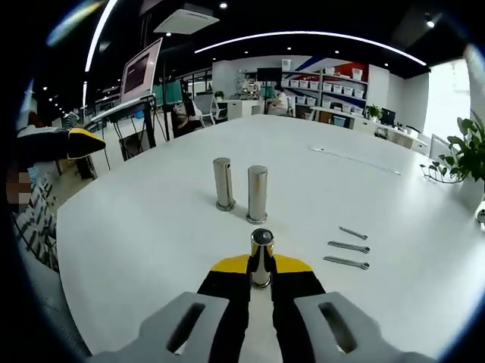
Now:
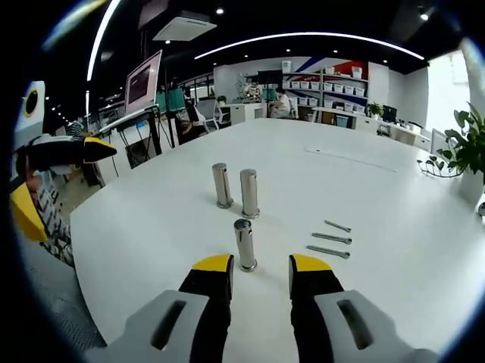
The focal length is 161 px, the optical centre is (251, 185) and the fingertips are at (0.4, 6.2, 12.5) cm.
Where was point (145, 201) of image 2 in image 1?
[135, 198]
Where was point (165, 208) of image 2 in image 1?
[158, 207]
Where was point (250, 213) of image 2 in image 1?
[257, 218]
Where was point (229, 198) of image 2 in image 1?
[231, 199]
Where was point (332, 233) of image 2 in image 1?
[350, 241]
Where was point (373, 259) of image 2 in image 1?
[389, 269]
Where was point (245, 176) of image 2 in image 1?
[253, 174]
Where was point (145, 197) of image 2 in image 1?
[136, 193]
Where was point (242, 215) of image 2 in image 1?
[247, 219]
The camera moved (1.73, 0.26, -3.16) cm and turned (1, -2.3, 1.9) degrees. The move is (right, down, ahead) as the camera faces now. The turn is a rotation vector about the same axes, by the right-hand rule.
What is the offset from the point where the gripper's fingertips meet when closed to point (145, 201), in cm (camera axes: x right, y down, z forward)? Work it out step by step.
In image 1: (135, 198)
Lens distortion: too large to triangulate
Depth by eye ≈ 25.3 cm
Right of the camera ≈ -20.0 cm
Down from the camera ≈ 3.1 cm
Offset = (right, down, depth) - fingertips = (-20.0, 3.1, 25.3) - (0.4, 6.2, 12.5) = (-20.4, -3.1, 12.8) cm
Would the fingertips close on that exact spot? no
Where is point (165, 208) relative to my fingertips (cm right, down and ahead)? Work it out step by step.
In image 1: (158, 207)
Lens distortion: too large to triangulate
Depth by eye ≈ 23.5 cm
Right of the camera ≈ -14.1 cm
Down from the camera ≈ 3.8 cm
Offset = (right, down, depth) - fingertips = (-14.1, 3.8, 23.5) - (0.4, 6.2, 12.5) = (-14.5, -2.4, 11.0) cm
Would the fingertips close on that exact spot? no
